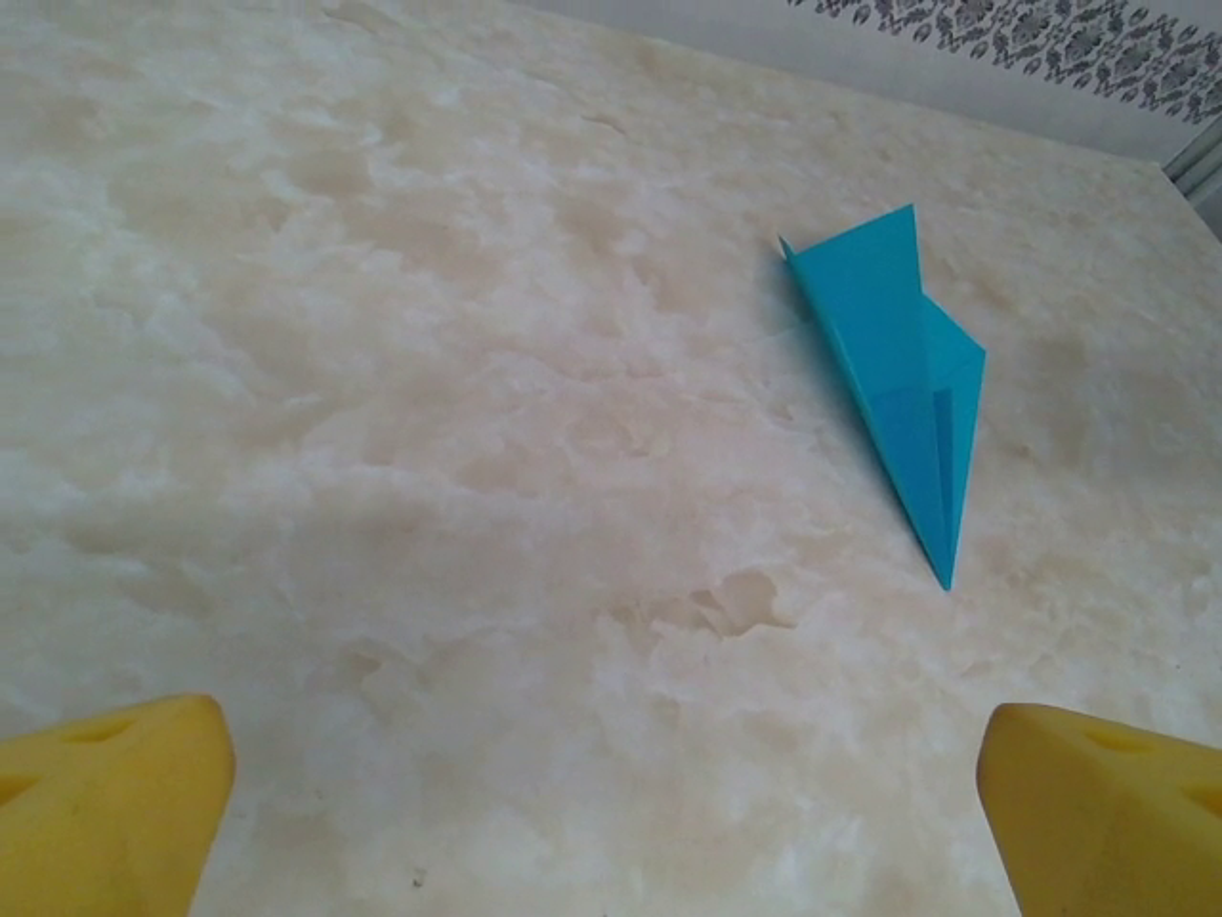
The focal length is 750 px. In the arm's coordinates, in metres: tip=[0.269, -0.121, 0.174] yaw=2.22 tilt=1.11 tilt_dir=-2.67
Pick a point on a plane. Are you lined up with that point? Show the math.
Plane: at (907, 375)
Where the gripper would land if lowered vertically: (415, 884)
Gap right in the picture ~ 0.196 m
Gap up in the picture ~ 0.220 m
Picture right, in the arm's axes = (cos(yaw), sin(yaw)) = (cos(2.22), sin(2.22)) = (-0.605, 0.797)
Picture up, in the arm's axes = (-sin(yaw), cos(yaw)) = (-0.797, -0.605)
Move = gap right * picture right + gap up * picture up = 0.196 * (-0.605, 0.797) + 0.220 * (-0.797, -0.605) = (-0.294, 0.023) m
Goal = tip + move = (0.269, -0.121) + (-0.294, 0.023) = (-0.025, -0.098) m
Length of the move = sqrt((-0.294)**2 + 0.023**2) = 0.295 m
Lined up (within 0.02 m)? 0.295 >= 0.02, so no
